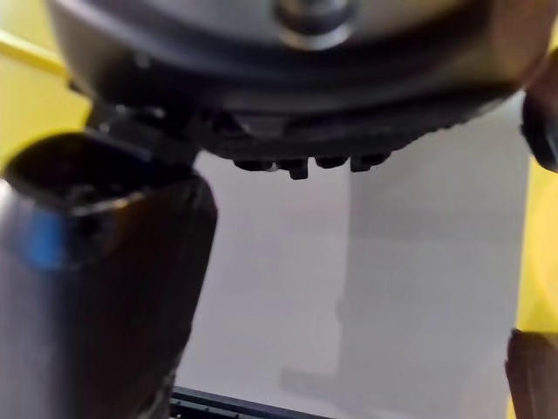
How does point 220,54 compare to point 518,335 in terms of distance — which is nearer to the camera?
point 220,54

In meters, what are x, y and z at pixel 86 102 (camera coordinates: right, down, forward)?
(-0.135, -0.077, 0.178)

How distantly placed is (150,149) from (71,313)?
33mm

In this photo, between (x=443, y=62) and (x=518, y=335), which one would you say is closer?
(x=443, y=62)

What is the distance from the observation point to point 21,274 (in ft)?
0.131

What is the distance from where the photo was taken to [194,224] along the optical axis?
0.211 feet

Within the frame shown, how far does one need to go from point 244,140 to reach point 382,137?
3.4cm

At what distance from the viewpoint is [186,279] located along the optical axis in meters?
0.065

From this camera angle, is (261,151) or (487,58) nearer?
(487,58)

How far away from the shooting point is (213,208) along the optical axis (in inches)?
2.86

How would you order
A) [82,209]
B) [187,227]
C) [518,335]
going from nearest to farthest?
1. [82,209]
2. [187,227]
3. [518,335]

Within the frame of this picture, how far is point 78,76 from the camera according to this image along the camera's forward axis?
0.049m

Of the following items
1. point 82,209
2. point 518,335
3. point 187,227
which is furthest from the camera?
point 518,335

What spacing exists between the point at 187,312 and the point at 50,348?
1.13 inches

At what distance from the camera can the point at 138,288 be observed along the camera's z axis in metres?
0.052

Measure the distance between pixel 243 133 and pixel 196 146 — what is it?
0.012 metres

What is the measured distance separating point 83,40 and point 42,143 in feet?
0.062

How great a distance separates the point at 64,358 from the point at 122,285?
16 mm

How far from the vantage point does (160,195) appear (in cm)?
5.3

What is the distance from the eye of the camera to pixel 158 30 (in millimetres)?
41

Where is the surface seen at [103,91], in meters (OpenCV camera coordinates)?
(-0.035, -0.024, 0.050)

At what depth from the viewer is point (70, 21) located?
4.1cm

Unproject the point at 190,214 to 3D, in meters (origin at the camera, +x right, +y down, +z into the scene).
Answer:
(-0.023, 0.000, 0.062)
